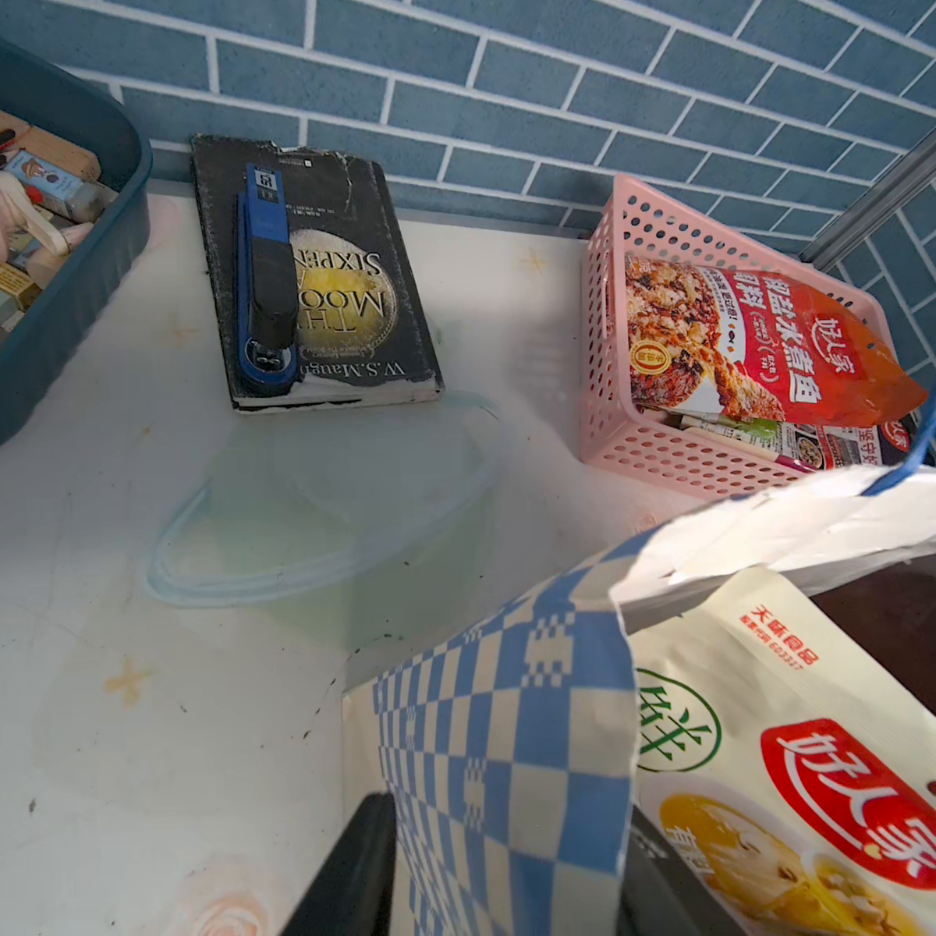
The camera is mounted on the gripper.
Operator: Looking at the picture, what's the actual width of the black book?
[A] 21 cm
[B] 15 cm
Robot: [B]
